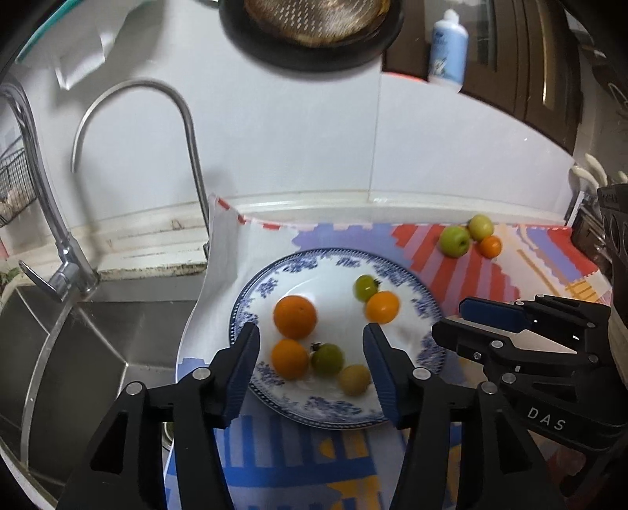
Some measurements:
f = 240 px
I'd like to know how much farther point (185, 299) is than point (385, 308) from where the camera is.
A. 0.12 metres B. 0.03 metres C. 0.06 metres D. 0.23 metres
C. 0.06 metres

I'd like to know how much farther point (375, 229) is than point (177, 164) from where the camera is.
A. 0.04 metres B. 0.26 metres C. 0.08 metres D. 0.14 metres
C. 0.08 metres

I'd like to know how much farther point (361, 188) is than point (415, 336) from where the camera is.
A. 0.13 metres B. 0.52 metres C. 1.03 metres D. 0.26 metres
A. 0.13 metres

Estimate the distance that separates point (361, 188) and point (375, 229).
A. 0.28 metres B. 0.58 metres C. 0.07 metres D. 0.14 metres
C. 0.07 metres

